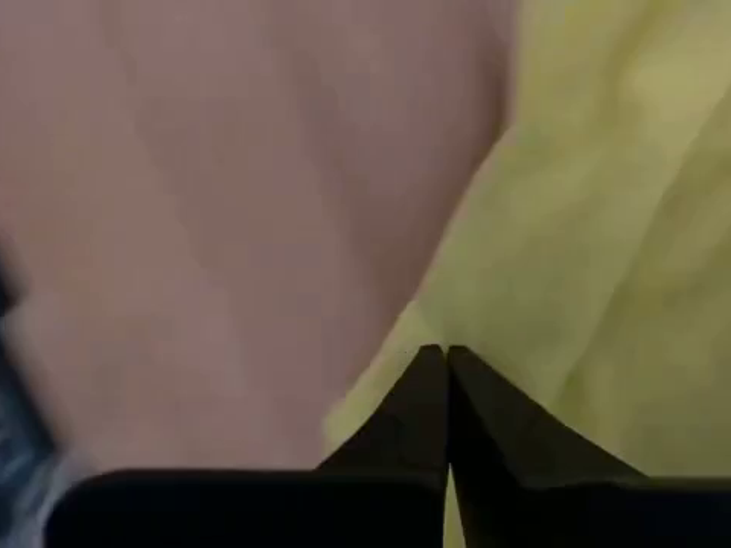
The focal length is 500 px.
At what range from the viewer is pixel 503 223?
0.103m

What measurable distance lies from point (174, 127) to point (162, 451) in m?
0.111

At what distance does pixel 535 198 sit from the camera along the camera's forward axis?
3.91 inches

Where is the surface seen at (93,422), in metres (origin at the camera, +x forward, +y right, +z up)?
(0.186, -0.099, -0.054)

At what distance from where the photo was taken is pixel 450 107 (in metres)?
0.101

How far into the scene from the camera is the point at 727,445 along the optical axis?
0.096m

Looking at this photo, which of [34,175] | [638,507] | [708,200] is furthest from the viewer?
[34,175]

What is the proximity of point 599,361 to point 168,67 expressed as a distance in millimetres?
125

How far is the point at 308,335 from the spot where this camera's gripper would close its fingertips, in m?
0.041

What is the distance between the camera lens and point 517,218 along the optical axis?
4.01 inches

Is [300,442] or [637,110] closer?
[637,110]

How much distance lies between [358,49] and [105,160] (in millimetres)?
84

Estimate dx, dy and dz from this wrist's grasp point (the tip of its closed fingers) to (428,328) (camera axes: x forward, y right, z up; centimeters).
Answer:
(0.8, -0.2, 0.6)

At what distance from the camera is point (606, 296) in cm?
9.9

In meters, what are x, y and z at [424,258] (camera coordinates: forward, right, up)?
(0.113, 0.014, 0.004)

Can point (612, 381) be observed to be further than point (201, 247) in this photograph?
No

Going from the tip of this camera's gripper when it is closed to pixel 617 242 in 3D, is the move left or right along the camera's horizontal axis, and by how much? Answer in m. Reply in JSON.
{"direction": "right", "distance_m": 0.033}

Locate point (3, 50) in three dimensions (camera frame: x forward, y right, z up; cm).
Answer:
(14.9, -10.5, 6.5)

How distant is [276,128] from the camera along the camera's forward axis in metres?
0.120

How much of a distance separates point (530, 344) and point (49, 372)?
174 millimetres

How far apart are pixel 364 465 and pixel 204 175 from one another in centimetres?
9.8

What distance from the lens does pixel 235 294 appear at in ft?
0.459

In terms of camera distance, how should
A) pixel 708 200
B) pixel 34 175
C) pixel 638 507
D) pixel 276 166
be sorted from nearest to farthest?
pixel 638 507
pixel 708 200
pixel 276 166
pixel 34 175

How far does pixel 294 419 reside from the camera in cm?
14.5

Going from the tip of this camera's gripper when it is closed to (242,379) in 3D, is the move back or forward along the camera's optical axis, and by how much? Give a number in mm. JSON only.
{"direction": "forward", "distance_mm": 40}

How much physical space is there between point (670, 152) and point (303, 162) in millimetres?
78

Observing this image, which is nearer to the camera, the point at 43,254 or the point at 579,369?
the point at 579,369
